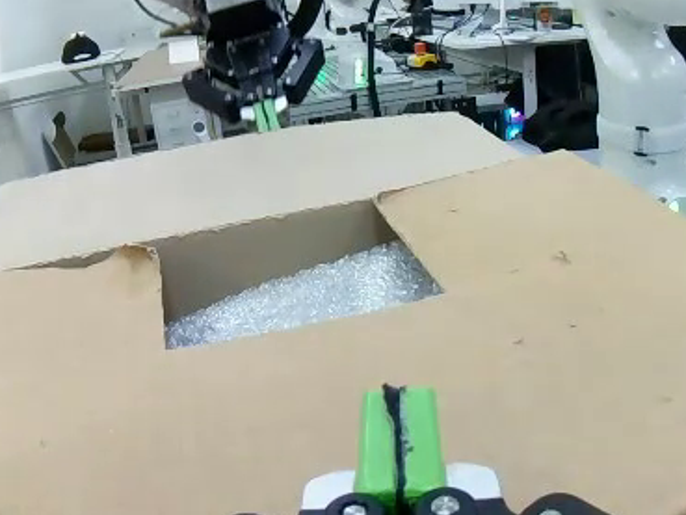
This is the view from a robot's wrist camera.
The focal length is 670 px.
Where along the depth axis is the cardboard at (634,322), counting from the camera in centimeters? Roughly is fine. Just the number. 21
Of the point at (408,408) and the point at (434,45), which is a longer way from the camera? point at (434,45)
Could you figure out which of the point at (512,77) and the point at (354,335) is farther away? point at (512,77)
